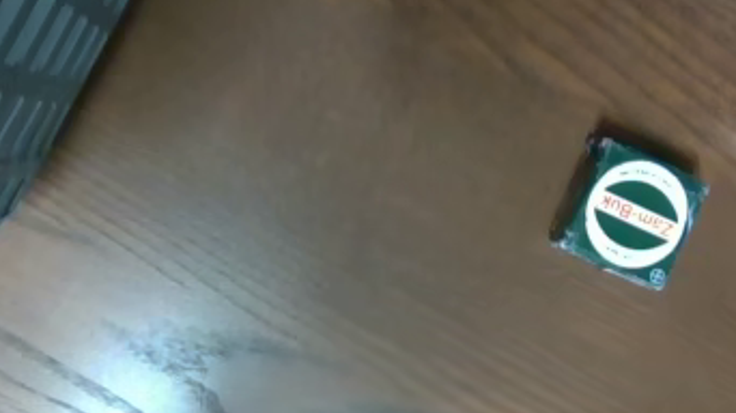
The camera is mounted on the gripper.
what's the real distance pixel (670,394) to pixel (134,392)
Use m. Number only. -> 0.304
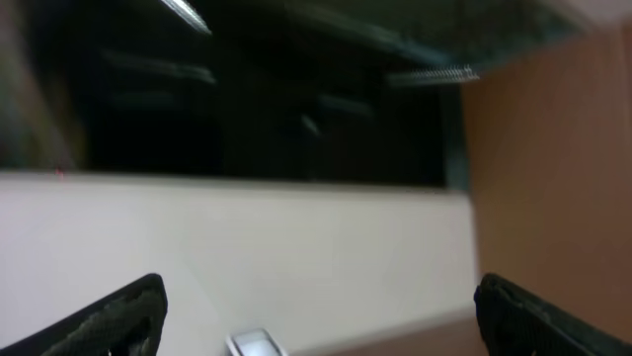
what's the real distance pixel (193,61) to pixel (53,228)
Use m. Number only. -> 0.390
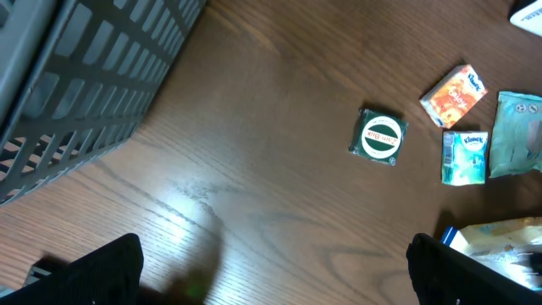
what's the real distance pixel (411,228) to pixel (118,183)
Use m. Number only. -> 0.427
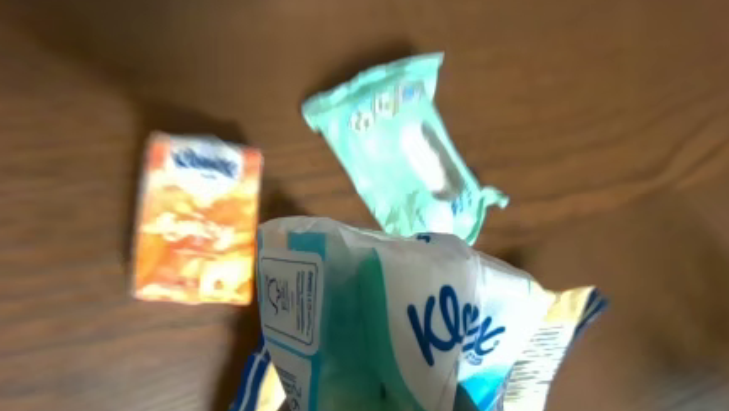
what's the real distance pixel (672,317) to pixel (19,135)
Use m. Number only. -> 0.444
